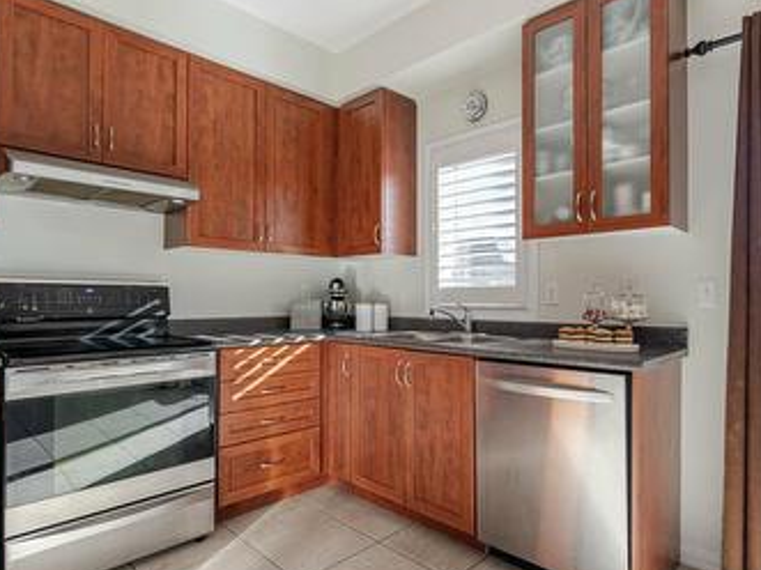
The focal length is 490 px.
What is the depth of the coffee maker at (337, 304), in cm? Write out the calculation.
Opposite edges: (337, 276), (337, 330)
Real size ≈ 36.7 cm
Size in the image = 330 - 276 = 54 px
Depth = focal length · real size / size in the image = 490 · 36.7 / 54 = 333.0 cm
